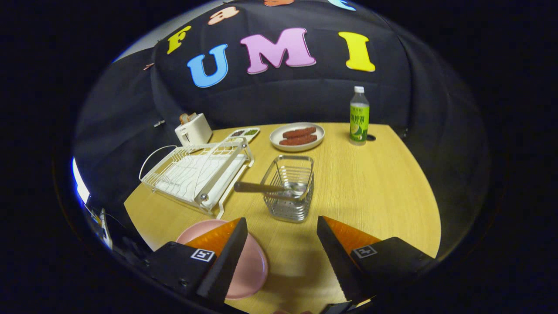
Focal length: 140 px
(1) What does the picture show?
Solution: A fisheye view from a gripper over a wooden table with a wire basket, plates, a white rack and a bottle, with colourful letters on a dark backdrop behind.
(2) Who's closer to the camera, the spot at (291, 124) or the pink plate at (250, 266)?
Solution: The pink plate at (250, 266)
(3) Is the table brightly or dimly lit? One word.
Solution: Brightly
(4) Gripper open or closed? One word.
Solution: Open
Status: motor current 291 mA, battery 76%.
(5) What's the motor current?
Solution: 291 mA
